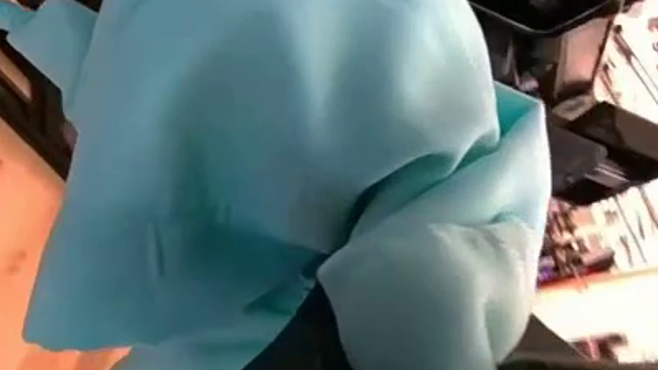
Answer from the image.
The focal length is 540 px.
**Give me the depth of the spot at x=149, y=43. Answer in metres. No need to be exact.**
The spot at x=149, y=43 lies at roughly 0.10 metres from the camera.

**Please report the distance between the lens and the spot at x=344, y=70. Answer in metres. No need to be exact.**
In this image, the depth of the spot at x=344, y=70 is roughly 0.10 metres.

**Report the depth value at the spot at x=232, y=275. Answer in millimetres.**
In camera coordinates, the spot at x=232, y=275 has a depth of 114 millimetres.

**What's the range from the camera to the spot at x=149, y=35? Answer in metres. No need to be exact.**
The spot at x=149, y=35 is at a depth of 0.10 metres.

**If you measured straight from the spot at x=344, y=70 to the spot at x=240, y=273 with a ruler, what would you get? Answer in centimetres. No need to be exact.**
Between the spot at x=344, y=70 and the spot at x=240, y=273, the distance is 5 centimetres.

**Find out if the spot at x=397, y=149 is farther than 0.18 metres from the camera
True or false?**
False

